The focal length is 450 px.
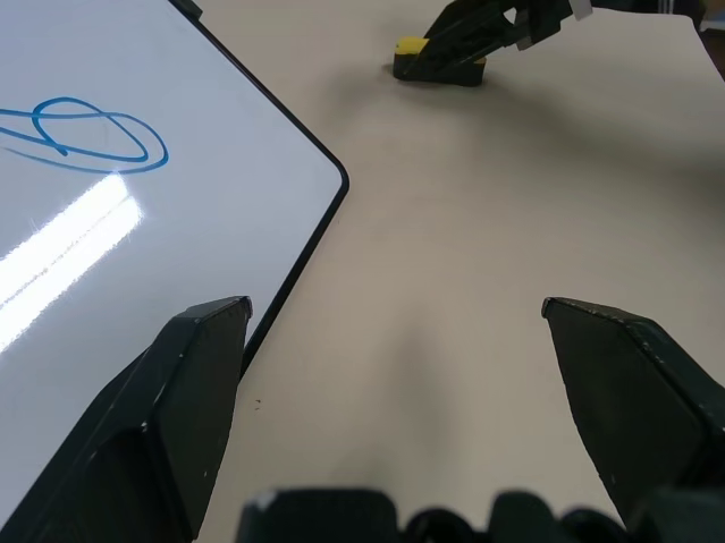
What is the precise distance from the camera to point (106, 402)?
61mm

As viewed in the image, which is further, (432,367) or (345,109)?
(345,109)

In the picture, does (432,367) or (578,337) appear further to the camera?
(432,367)

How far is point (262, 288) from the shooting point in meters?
0.176

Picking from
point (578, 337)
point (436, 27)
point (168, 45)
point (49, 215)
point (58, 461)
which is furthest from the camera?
point (436, 27)

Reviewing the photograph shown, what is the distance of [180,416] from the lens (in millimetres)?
64

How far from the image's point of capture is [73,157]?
14.7 cm

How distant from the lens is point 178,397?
0.210ft

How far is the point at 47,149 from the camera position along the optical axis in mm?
142

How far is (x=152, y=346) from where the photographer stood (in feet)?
0.232

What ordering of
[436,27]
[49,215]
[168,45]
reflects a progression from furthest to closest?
[436,27] > [168,45] > [49,215]

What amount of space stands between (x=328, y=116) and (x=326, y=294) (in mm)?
150

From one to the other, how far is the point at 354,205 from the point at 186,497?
19.3 centimetres

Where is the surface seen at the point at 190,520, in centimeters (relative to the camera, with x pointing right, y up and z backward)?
(-2.6, -3.8, -6.6)

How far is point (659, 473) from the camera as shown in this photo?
65mm

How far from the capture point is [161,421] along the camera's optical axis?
0.194 ft

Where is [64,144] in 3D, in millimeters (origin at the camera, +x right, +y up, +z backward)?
(-100, 43, -147)

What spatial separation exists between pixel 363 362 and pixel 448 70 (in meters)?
0.229

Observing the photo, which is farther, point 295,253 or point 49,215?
point 295,253

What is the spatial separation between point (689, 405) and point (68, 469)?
8.2 cm

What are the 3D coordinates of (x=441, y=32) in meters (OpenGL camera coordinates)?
(0.051, 0.154, -0.284)

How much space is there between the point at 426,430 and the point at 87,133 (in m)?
0.161

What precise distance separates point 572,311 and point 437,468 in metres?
0.086
